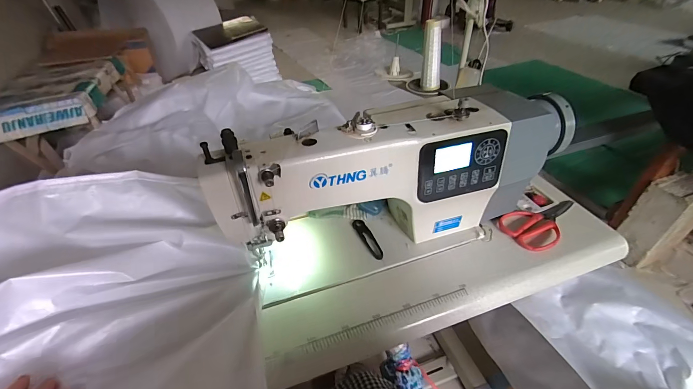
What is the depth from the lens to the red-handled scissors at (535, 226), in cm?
61.8
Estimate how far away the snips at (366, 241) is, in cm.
60.7
